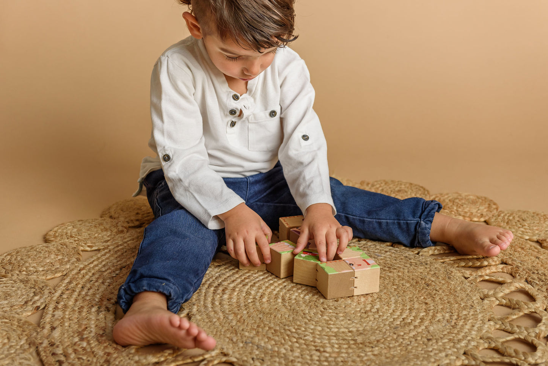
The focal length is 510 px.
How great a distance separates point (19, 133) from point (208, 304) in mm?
1219

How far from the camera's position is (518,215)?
4.48 ft

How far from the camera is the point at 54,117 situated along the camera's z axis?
5.98 feet

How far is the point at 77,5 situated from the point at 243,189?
3.88 feet

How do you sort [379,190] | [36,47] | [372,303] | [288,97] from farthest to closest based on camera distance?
1. [36,47]
2. [379,190]
3. [288,97]
4. [372,303]

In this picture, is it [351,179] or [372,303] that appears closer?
[372,303]

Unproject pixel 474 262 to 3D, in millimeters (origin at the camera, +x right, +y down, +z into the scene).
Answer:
(427, 169, 1083)

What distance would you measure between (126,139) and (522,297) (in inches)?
55.6

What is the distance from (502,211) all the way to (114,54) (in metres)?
1.46

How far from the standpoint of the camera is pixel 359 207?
121 cm

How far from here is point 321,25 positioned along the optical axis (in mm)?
2023

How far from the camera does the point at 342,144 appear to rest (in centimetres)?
193

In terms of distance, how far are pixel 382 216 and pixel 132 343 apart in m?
0.64

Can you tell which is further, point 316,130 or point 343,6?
point 343,6

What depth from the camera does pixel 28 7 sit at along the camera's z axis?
6.10 ft

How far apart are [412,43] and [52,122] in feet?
4.60

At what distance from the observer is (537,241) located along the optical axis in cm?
125

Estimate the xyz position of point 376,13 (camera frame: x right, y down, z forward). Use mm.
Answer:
(407, -678, 2031)

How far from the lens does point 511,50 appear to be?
78.7 inches

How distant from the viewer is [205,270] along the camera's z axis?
97 cm

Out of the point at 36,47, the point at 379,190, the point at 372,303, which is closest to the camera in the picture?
the point at 372,303

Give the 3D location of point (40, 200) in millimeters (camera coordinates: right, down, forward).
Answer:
(-682, 50, 1488)

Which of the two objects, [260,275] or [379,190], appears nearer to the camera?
[260,275]
